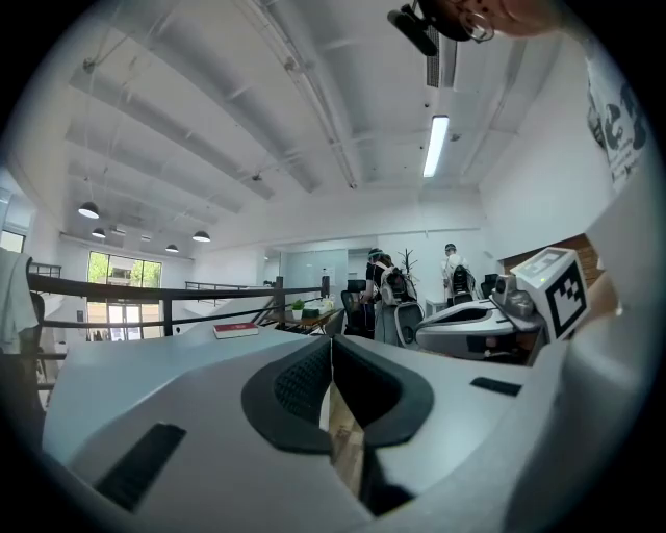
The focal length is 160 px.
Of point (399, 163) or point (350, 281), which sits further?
point (399, 163)

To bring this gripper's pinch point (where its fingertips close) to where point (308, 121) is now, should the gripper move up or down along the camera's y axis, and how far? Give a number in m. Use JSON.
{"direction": "up", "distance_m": 2.474}

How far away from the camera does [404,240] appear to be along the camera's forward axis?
335.5 centimetres

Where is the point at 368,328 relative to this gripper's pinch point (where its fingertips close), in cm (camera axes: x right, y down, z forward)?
(45.3, 77.6, 170.9)

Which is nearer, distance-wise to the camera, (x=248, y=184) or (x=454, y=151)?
(x=454, y=151)

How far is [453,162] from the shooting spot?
250.0 cm

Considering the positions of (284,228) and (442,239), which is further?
(284,228)

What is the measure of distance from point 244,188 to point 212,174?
1.023 m

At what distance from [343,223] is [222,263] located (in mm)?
4759

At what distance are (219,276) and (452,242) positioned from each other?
7.399m

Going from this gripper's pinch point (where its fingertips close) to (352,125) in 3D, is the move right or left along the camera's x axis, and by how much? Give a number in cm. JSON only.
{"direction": "right", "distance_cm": 34.3}

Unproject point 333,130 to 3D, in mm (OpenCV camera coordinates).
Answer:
(33, -2136, 2122)

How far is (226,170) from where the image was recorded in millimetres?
3080

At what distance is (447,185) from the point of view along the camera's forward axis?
9.874ft

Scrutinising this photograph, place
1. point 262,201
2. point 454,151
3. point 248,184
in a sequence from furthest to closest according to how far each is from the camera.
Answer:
point 262,201 → point 248,184 → point 454,151

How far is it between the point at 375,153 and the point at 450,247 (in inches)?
92.04

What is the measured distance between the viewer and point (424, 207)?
10.678ft

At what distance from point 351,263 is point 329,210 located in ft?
7.940

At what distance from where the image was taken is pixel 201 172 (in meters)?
3.010

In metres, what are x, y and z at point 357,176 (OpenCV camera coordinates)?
(0.610, -2.003, 3.403)

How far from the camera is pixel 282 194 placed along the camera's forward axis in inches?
182.90

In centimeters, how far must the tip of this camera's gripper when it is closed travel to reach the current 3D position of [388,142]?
328.9

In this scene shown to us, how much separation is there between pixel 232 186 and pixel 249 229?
5.011 ft

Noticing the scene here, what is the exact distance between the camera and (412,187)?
3418 millimetres

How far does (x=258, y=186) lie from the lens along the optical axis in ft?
13.534

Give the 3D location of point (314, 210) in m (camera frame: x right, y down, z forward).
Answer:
(-0.466, -1.412, 4.235)

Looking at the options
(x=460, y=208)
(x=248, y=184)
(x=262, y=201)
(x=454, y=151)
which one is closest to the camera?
(x=454, y=151)
